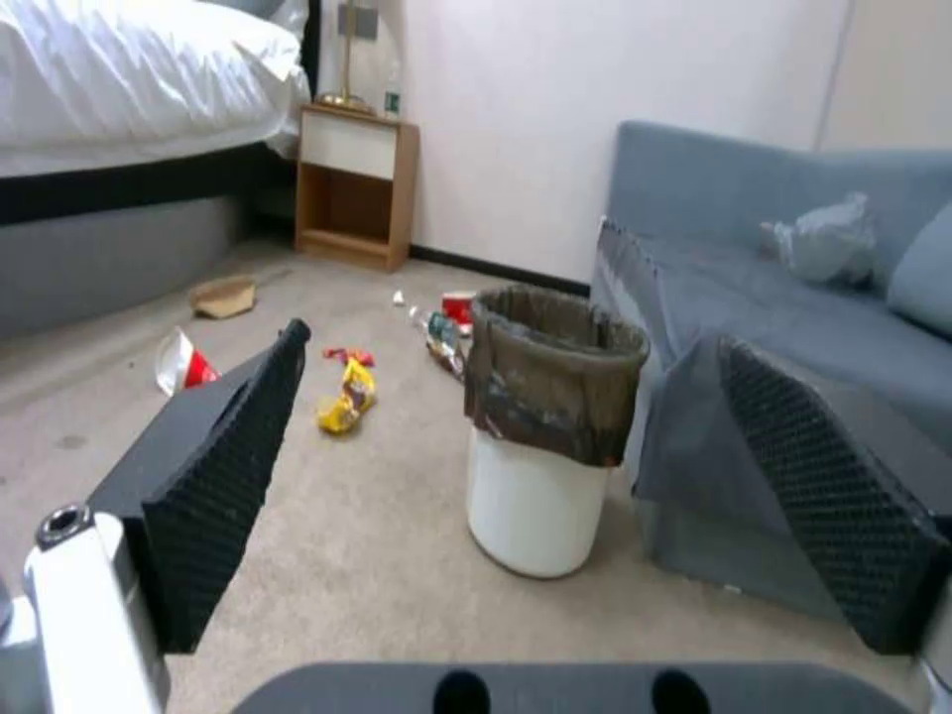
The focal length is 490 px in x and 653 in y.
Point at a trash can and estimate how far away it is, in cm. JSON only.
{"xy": [553, 365], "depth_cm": 57.0}
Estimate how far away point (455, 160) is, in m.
2.008
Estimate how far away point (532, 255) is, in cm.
208.4
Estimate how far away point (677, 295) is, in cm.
77.8
